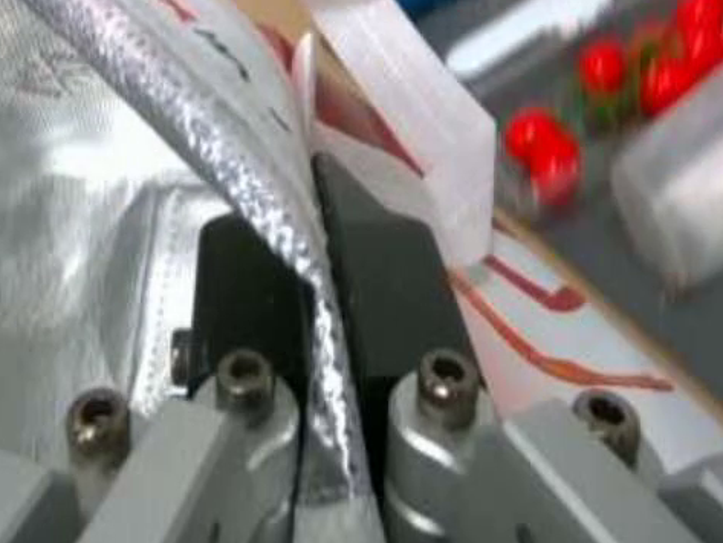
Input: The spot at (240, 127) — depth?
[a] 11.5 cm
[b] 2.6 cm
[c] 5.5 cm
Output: [a] 11.5 cm
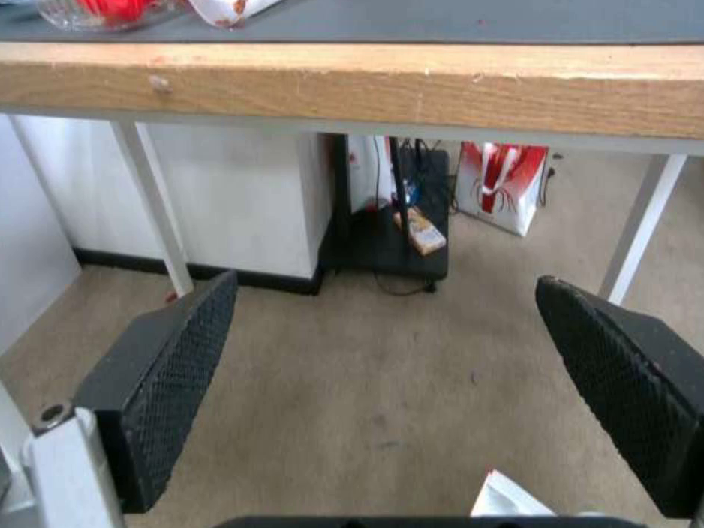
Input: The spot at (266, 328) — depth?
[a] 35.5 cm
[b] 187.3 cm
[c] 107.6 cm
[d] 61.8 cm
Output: [c] 107.6 cm
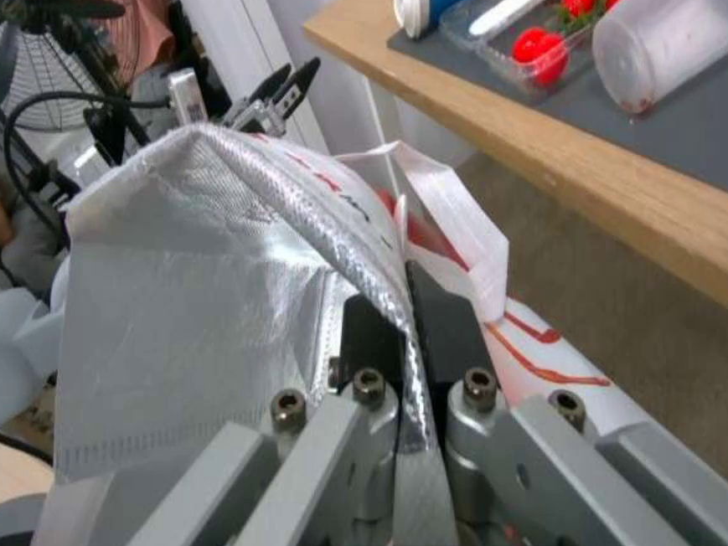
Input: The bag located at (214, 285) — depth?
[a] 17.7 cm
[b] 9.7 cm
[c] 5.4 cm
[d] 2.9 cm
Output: [a] 17.7 cm
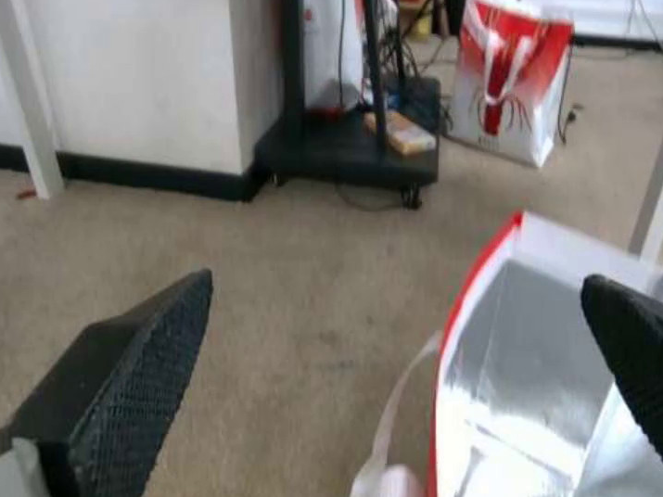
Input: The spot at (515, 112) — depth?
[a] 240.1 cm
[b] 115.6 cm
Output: [b] 115.6 cm
